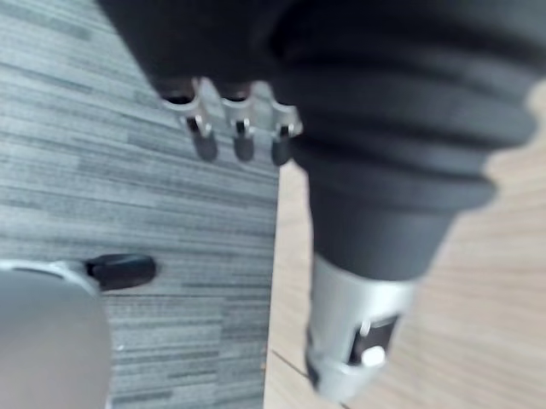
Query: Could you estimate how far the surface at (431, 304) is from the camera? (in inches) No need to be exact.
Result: approx. 11 in
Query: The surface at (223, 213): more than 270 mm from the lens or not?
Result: yep
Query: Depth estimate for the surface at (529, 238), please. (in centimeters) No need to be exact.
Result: approx. 23 cm
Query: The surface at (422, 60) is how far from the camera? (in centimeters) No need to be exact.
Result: approx. 4 cm
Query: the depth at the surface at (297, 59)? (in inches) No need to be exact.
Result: approx. 2 in
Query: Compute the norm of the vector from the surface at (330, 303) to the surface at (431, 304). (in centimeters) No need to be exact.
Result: approx. 29 cm
